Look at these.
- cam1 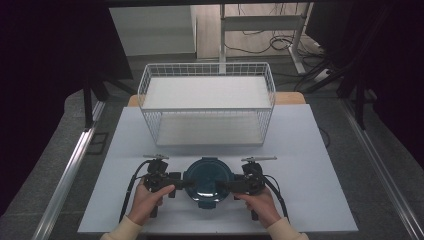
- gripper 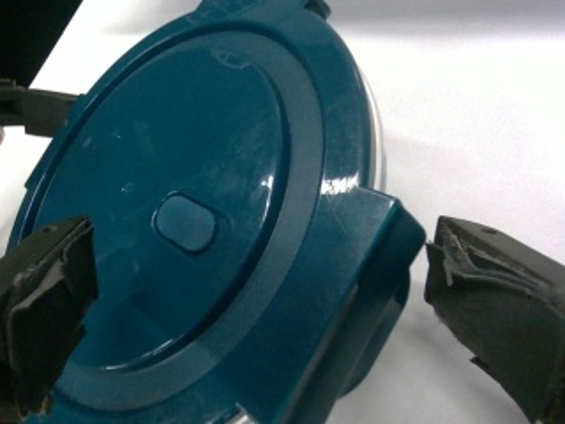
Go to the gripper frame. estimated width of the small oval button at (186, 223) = 0.01 metres
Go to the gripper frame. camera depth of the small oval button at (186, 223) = 0.10 metres
